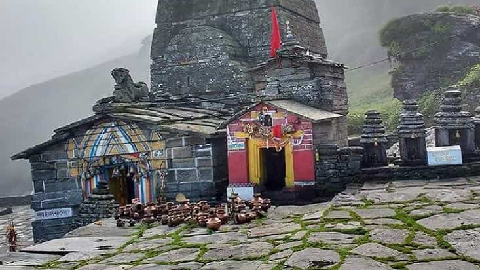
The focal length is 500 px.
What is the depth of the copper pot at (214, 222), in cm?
759.4
